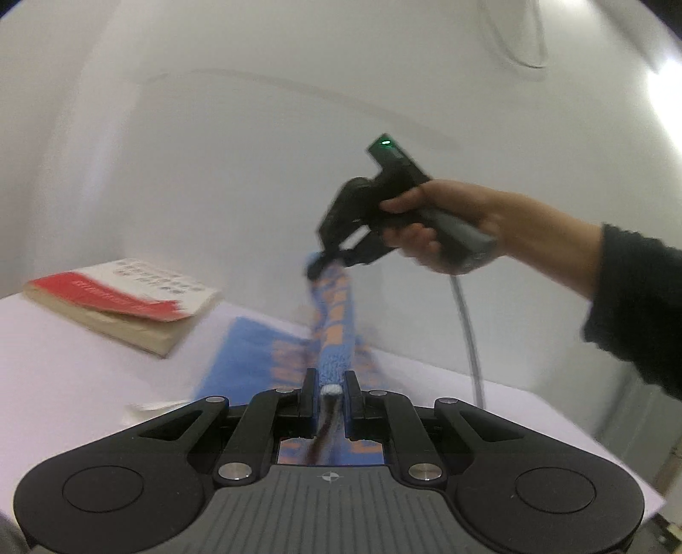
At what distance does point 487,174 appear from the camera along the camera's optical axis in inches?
19.87

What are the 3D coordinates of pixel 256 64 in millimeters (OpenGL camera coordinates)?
(-124, 405, -452)

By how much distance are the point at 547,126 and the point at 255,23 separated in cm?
61.2

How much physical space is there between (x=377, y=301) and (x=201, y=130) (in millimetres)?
428

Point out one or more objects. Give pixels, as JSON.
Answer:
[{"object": "blue-and-orange towel", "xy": [335, 324]}, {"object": "white counter", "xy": [64, 375]}]

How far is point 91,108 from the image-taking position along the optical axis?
0.444 metres

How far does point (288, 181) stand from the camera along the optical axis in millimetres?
501

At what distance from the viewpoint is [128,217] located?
500 mm

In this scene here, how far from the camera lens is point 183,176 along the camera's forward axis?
491 mm

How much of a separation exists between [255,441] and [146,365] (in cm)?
28.4

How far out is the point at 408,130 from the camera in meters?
0.487

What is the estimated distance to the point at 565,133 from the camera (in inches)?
19.33

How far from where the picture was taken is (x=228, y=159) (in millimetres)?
489

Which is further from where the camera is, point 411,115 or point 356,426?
point 411,115

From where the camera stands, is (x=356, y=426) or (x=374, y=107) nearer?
(x=356, y=426)

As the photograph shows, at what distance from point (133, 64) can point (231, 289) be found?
1.692ft

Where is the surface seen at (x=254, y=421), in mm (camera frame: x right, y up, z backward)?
(-19, -33, -79)

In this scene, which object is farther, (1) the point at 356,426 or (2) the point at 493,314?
(2) the point at 493,314
